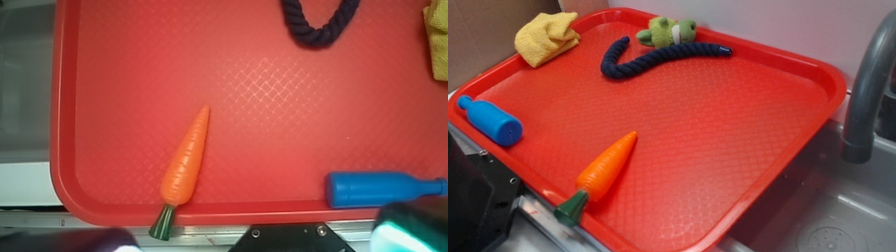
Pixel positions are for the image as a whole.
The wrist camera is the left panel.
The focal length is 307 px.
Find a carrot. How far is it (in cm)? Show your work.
Pixel: (186, 160)
Opposite edges: (156, 238), (209, 107)
Size in pixels = sqrt((209 - 156)^2 + (238 - 107)^2) = 141 px
Actual size: about 12.4 cm
Depth = focal length * actual size / size in pixels = 307 * 12.4 / 141 = 27.0 cm
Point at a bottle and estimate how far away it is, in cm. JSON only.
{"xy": [376, 188], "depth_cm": 25.7}
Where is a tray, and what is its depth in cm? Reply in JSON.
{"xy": [93, 34], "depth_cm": 29.4}
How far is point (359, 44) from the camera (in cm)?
29.6
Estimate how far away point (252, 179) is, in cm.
28.3
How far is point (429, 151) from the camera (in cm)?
28.8
